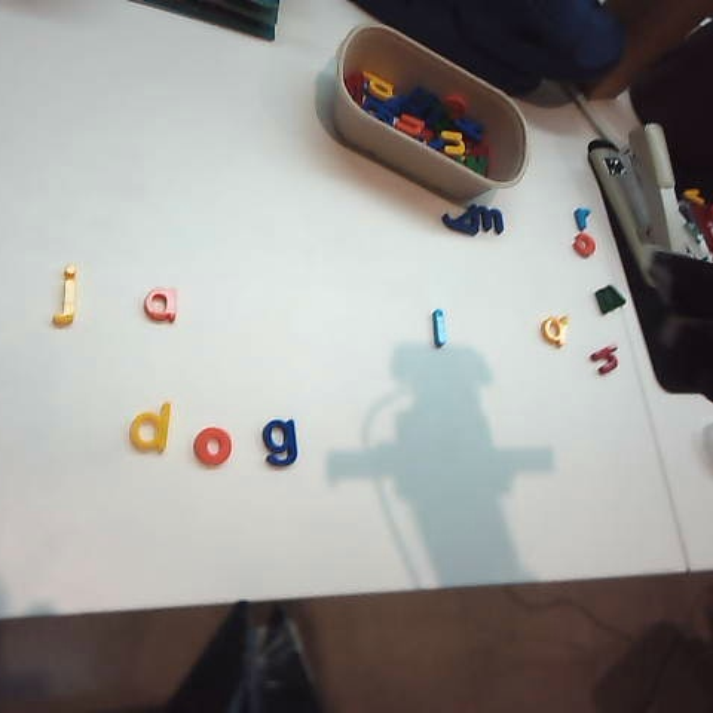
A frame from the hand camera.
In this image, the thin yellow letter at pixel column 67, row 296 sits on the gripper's left.
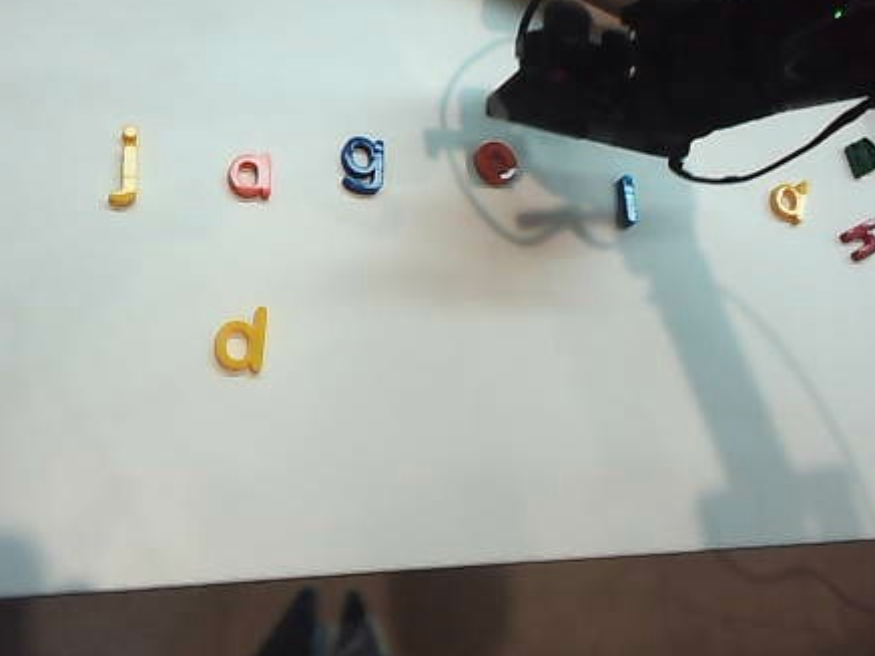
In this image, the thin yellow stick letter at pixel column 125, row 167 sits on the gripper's left.
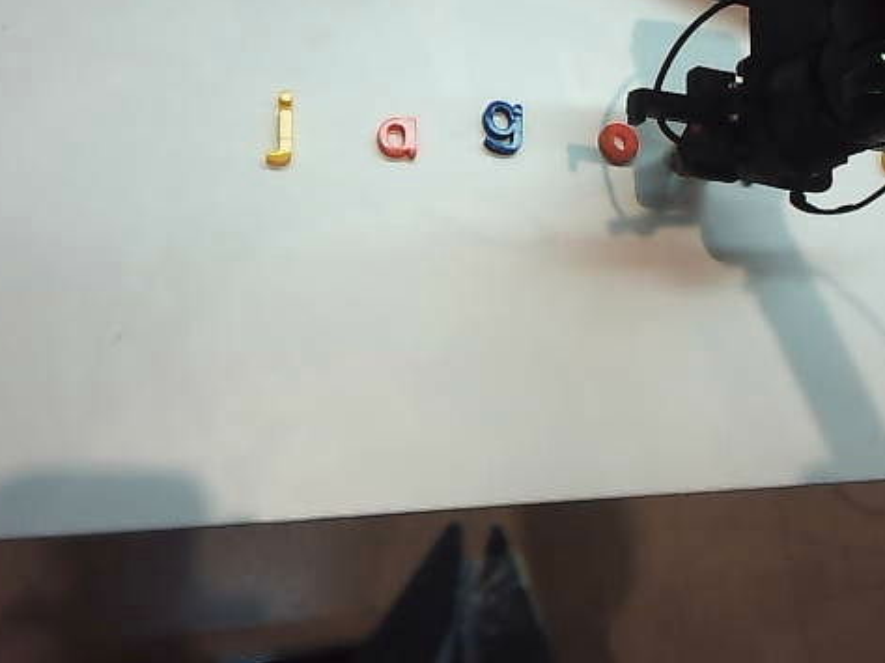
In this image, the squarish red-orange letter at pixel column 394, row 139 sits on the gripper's left.
